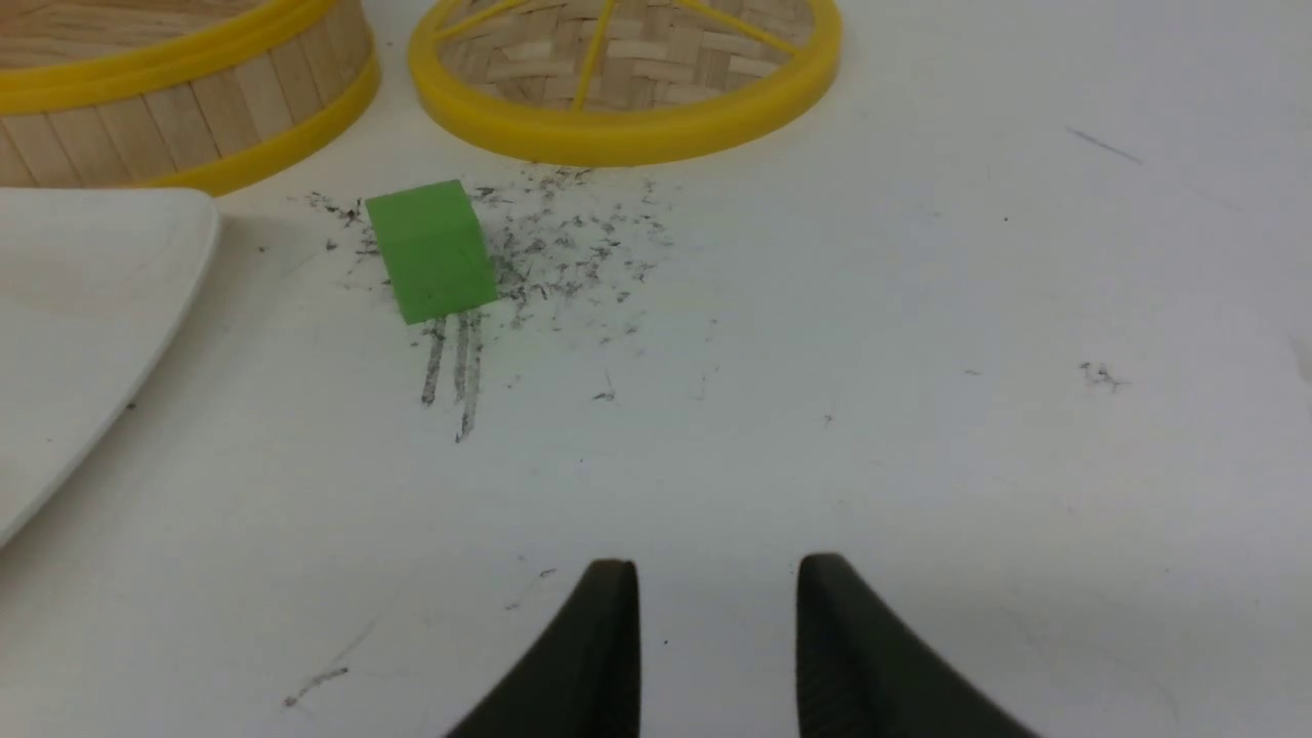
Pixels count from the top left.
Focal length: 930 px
### Which sits closer to the camera, the green cube located at (429, 249) or the basket located at (183, 114), in this frame? Use a full sentence.
Comparing the green cube located at (429, 249) with the basket located at (183, 114), the nearer to the camera is the green cube.

### teleop here, will the green cube located at (429, 249) fit between the pads at 6 centimeters open? (yes/no)
yes

### Say how far the basket located at (183, 114) is from the green cube located at (429, 249). A rough figure will do. Use a full sentence.
The distance from the basket located at (183, 114) to the green cube located at (429, 249) is 15 centimeters.

